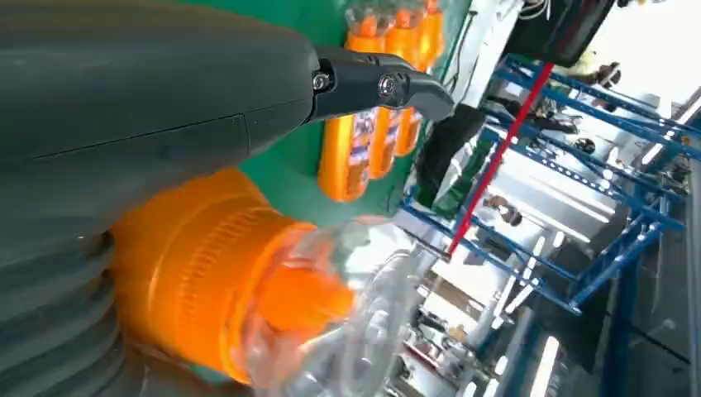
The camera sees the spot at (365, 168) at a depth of 0.587 metres.
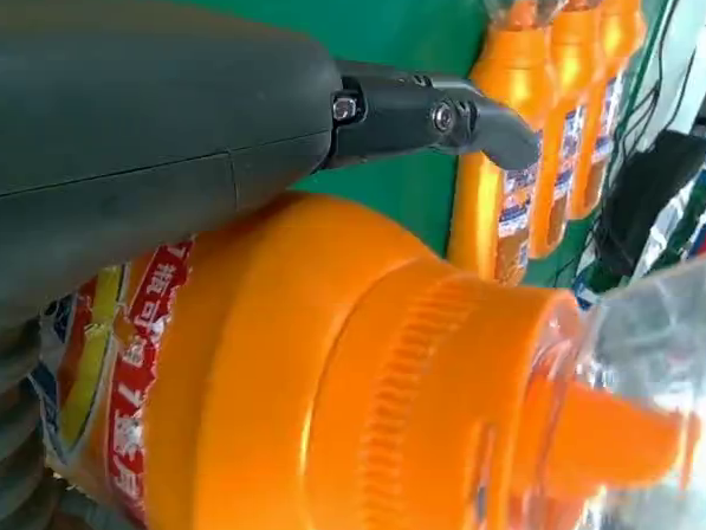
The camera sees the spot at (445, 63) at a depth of 0.411 metres.
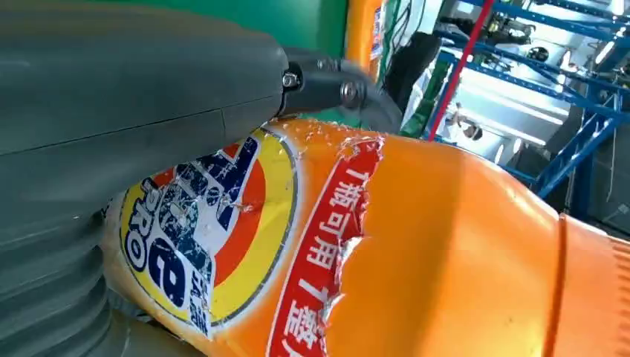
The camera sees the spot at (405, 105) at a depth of 1.114 metres.
